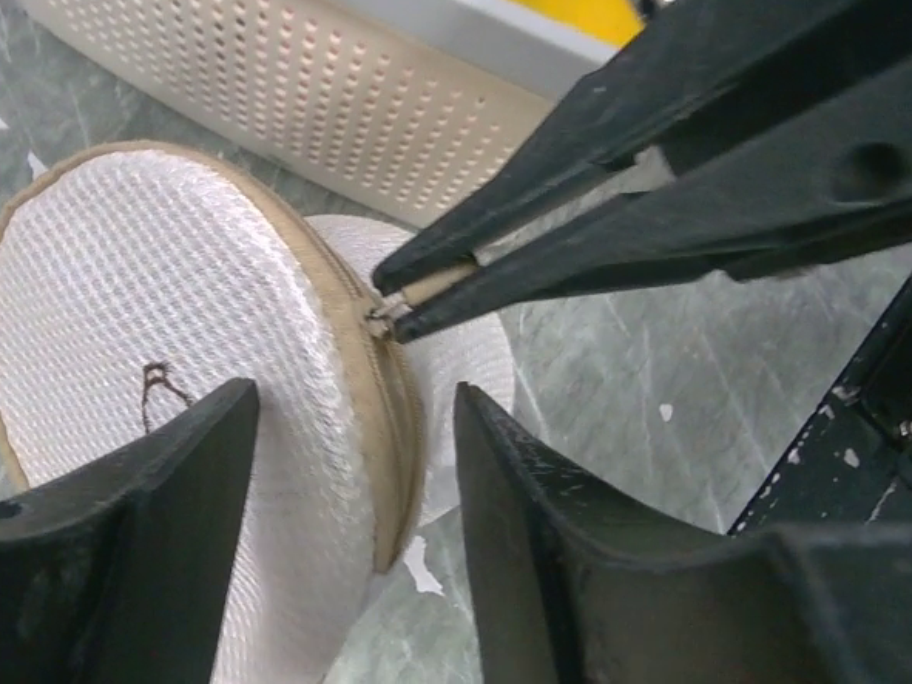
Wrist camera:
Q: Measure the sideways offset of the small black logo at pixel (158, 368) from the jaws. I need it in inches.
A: Estimate: 1.9 in left.
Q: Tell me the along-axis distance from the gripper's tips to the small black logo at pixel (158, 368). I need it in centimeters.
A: Close to 1.3 cm.
